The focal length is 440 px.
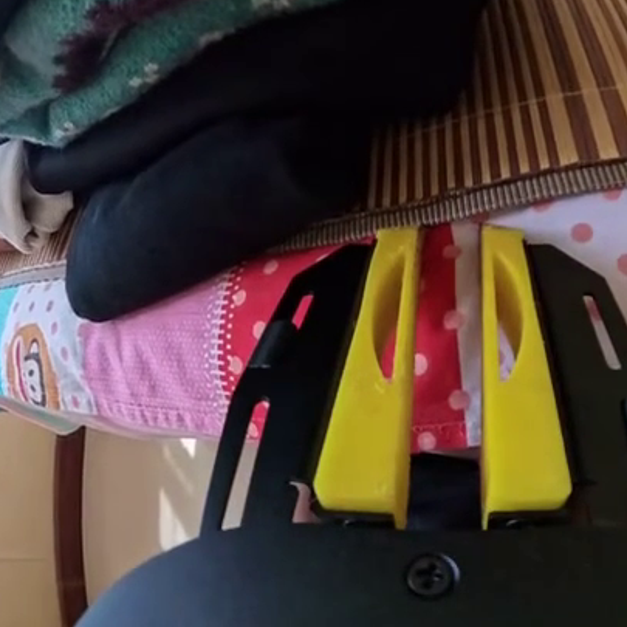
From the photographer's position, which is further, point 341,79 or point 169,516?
point 169,516

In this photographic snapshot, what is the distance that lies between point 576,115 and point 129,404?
0.36 metres

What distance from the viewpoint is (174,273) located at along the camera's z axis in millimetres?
287

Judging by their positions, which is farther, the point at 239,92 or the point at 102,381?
the point at 102,381

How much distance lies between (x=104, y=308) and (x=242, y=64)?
208 millimetres

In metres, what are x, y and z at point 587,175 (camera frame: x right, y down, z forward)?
(0.135, -0.067, 0.181)

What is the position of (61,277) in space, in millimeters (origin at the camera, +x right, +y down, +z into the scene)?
(-239, -24, 390)

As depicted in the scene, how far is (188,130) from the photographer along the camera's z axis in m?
0.25

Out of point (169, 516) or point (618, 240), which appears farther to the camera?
point (169, 516)

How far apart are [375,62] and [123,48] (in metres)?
0.15

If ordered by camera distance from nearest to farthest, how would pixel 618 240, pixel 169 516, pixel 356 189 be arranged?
pixel 618 240 → pixel 356 189 → pixel 169 516

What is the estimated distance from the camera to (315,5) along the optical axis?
7.04 inches

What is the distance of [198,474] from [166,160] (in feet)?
3.84

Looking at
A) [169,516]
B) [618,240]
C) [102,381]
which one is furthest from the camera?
[169,516]

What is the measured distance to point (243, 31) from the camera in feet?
0.67

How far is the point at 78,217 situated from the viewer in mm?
413

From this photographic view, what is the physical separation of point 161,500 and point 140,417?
3.763 ft

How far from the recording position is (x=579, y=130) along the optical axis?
0.19 meters

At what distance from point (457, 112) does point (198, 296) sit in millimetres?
207

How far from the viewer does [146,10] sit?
148 mm

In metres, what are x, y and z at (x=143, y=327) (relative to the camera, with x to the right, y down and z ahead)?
(-0.126, 0.013, 0.322)

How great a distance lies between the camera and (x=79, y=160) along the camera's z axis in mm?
321

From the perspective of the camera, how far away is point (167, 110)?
0.817ft
